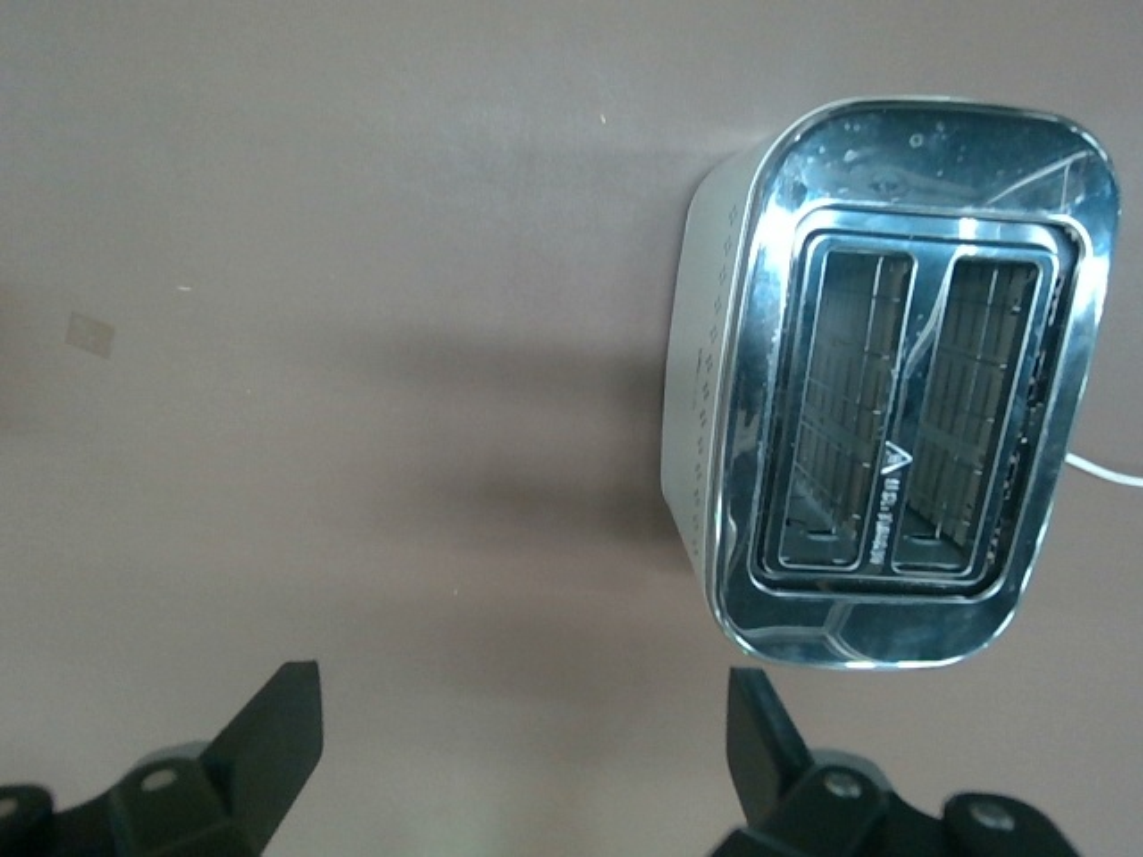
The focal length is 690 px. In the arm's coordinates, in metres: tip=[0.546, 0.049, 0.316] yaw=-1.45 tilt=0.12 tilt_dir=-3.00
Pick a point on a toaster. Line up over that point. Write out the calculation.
Toaster: pixel (901, 484)
Going straight down, the gripper lands at: (553, 409)
Offset right in the image ≈ 0.154 m
Offset up in the image ≈ 0.001 m
Image right, in the arm's axes = (cos(yaw), sin(yaw)) = (cos(-1.45), sin(-1.45)) = (0.121, -0.993)
Image up, in the arm's axes = (-sin(yaw), cos(yaw)) = (0.993, 0.121)
Move = offset right * image right + offset up * image up = 0.154 * (0.121, -0.993) + 0.001 * (0.993, 0.121) = (0.020, -0.153) m
New position = tip + move = (0.546, 0.049) + (0.020, -0.153) = (0.566, -0.104) m
Length of the move = sqrt(0.020^2 + (-0.153)^2) = 0.154 m
Lined up to begin with (within 0.02 m)? 0.154 >= 0.02, so no
